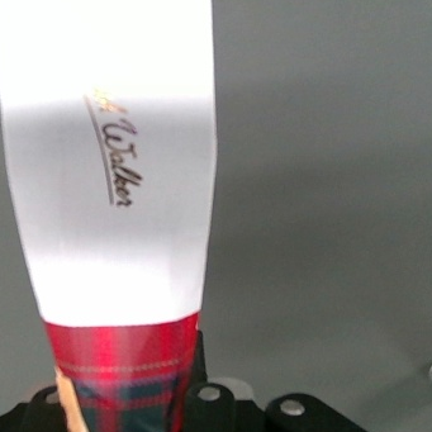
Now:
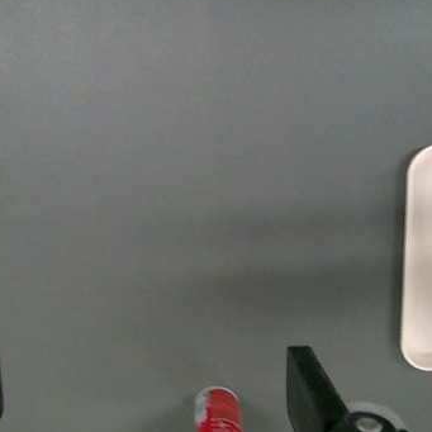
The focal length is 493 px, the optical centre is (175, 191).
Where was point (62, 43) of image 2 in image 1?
[315, 2]
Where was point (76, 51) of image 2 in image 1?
[329, 9]
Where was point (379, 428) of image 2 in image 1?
on the gripper
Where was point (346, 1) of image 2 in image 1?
out of view
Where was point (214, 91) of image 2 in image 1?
out of view
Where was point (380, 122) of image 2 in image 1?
out of view
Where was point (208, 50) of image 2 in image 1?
out of view
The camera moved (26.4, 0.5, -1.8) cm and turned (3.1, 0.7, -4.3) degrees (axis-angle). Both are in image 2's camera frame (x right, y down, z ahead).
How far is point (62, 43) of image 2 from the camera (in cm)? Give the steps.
In image 1: (315, 2)
Lens distortion: small
Corrected for the turn = (315, 2) rotated by (-3.1, -0.7, 4.3) degrees = (318, 43)
Disparity in x = 318 - 62 = 256 px
Pixels from centre = 318 - 175 = 143 px
Depth = (focal length * move right - pixels from centre * move ahead) / disparity = (493 * 26.4 - 143 * (-1.8)) / 256 = (13015.2 - (-257.4)) / 256 = 13272.6 / 256 = 51.8 cm
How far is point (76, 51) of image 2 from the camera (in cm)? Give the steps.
In image 1: (329, 9)
Lens distortion: small
Corrected for the turn = (329, 9) rotated by (-3.1, -0.7, 4.3) degrees = (332, 51)
Disparity in x = 332 - 76 = 256 px
Pixels from centre = 332 - 175 = 157 px
Depth = (focal length * move right - pixels from centre * move ahead) / disparity = (493 * 26.4 - 157 * (-1.8)) / 256 = (13015.2 - (-282.6)) / 256 = 13297.8 / 256 = 51.9 cm
